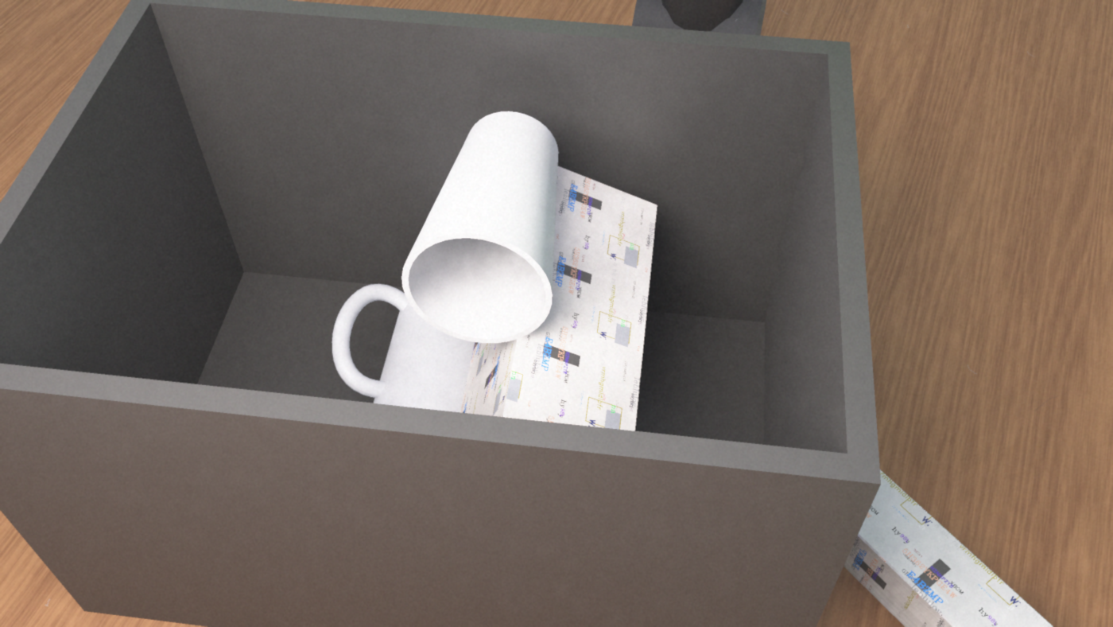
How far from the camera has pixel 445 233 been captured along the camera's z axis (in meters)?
0.48

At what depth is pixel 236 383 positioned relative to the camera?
0.68 metres

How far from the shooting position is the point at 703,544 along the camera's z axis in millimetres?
437

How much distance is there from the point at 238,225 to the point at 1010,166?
564 mm

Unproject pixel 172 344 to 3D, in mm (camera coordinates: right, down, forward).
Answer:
(-229, 19, 639)

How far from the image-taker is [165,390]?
41.2 cm

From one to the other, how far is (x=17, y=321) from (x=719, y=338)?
1.355 ft

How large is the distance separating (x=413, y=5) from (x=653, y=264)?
399mm

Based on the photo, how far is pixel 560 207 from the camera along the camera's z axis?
22.72 inches

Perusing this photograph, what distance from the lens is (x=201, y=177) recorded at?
2.153ft

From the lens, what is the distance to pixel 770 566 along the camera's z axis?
1.456ft

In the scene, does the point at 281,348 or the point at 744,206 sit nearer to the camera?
the point at 744,206

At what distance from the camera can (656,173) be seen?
0.62m

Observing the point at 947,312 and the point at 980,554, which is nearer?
the point at 980,554

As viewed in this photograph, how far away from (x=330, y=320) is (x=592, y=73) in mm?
258

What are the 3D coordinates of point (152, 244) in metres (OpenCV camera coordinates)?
(-0.227, -0.039, 0.600)

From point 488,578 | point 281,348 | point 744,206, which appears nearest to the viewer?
point 488,578

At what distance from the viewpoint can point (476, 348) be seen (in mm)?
612

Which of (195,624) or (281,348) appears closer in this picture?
(195,624)

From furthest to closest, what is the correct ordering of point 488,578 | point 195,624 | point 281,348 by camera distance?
point 281,348 > point 195,624 > point 488,578

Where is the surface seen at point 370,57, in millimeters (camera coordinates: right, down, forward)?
(-101, -139, 581)

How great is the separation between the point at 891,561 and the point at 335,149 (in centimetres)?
39.0

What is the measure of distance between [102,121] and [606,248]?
264 millimetres
